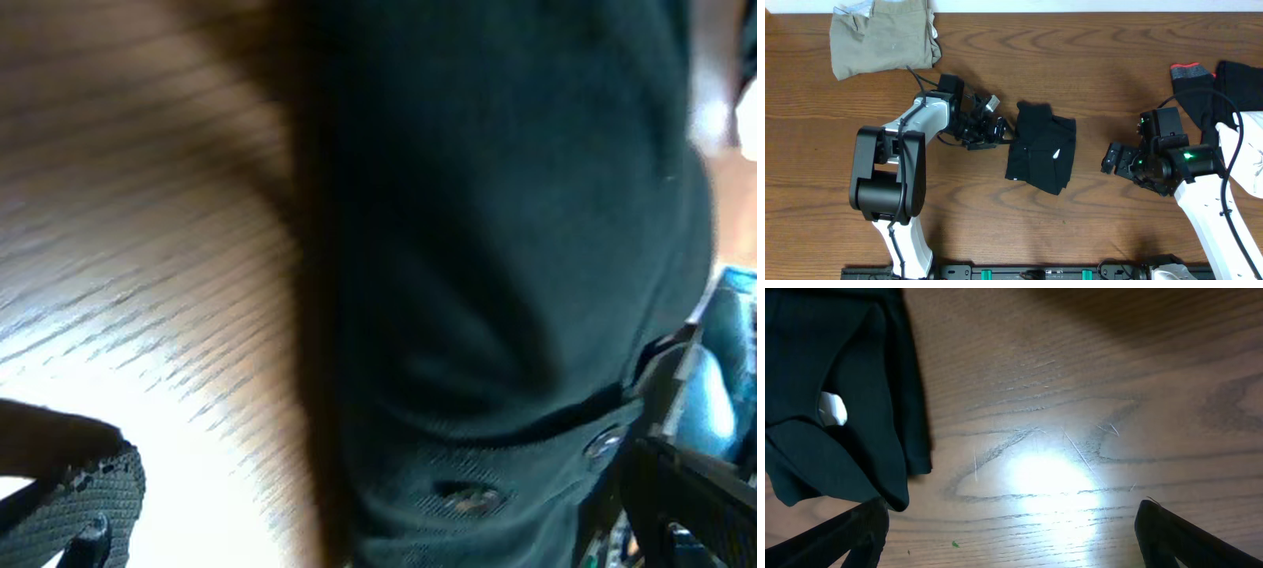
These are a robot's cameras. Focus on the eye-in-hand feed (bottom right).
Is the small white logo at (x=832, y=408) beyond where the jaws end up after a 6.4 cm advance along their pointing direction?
Yes
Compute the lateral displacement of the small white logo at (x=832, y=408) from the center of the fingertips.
Left 6 in
